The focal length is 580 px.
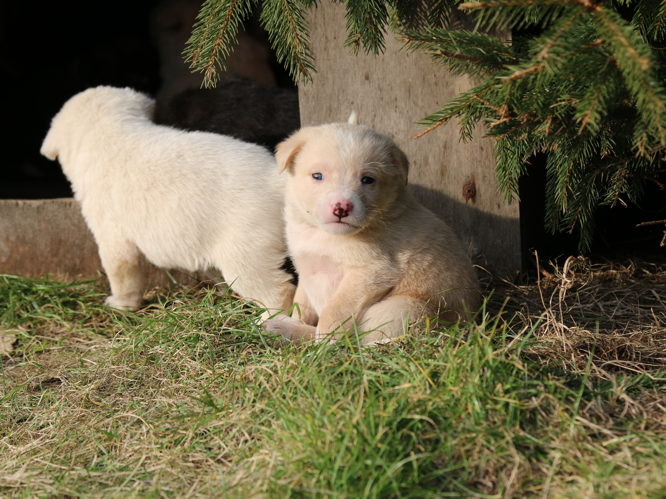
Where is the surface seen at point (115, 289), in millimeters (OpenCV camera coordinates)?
(-1396, 257, 3734)

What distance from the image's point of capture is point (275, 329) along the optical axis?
2861 mm

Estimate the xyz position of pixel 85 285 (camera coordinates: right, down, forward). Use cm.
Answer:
(-177, 26, 417)

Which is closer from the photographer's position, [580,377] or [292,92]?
[580,377]

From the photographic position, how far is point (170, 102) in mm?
4114

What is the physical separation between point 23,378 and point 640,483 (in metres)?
2.84

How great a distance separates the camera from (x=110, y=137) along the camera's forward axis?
363 cm

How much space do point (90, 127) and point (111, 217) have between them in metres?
0.63

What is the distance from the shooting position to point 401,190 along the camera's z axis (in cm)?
281

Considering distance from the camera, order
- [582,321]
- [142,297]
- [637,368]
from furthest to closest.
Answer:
[142,297] > [582,321] > [637,368]

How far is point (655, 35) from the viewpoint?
2442 millimetres

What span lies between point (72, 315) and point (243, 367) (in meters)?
1.93

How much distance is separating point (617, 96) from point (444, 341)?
116 cm

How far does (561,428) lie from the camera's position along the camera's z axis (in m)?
1.89

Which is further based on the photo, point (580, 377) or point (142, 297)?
point (142, 297)

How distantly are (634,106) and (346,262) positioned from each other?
1365mm

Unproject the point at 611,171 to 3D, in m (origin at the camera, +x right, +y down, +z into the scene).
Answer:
(1.39, -0.39, 2.89)

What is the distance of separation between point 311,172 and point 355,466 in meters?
1.33

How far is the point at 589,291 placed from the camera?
3388 millimetres

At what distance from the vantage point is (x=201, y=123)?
403 cm

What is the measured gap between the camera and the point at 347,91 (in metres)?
3.58

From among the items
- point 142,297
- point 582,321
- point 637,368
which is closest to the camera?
point 637,368

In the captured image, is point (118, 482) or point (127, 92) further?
point (127, 92)
